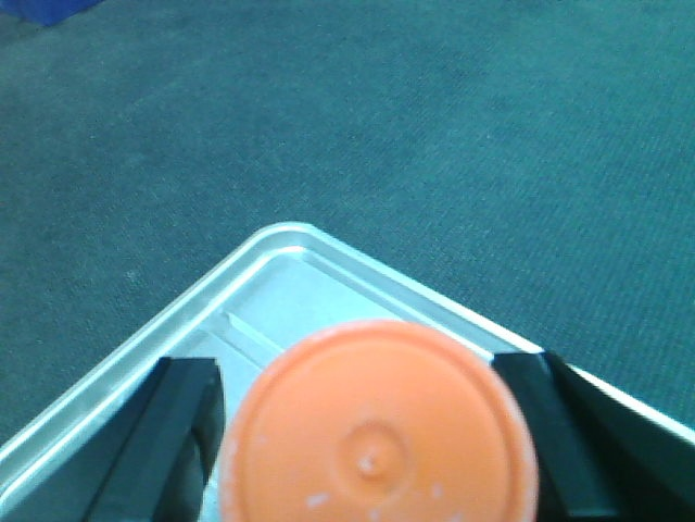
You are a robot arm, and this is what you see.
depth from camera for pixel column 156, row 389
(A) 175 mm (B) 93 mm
B
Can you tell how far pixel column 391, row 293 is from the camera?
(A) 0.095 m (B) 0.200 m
B
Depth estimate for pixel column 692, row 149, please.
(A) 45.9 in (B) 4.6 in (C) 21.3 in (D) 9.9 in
D
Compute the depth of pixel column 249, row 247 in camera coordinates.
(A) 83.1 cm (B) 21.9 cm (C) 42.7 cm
B
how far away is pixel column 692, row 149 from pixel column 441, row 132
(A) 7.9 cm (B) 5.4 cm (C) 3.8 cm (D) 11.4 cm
D
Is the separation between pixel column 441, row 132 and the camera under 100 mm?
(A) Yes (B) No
B
